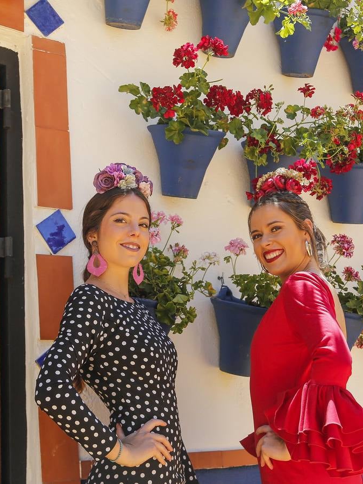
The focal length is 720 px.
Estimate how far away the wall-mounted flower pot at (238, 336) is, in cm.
311.1
